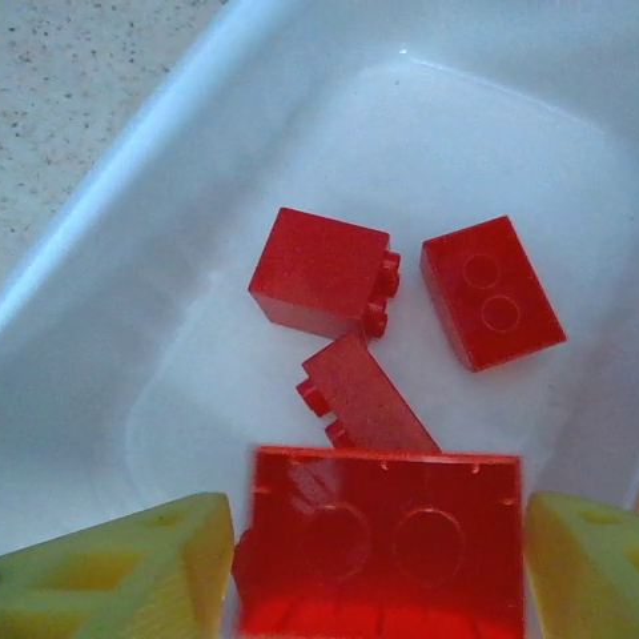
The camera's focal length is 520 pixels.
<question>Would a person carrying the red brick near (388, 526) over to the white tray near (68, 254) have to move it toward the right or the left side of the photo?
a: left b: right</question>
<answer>a</answer>
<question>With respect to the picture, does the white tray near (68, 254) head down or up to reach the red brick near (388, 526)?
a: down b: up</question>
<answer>a</answer>
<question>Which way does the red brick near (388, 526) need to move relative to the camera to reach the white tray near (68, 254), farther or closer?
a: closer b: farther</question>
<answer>b</answer>
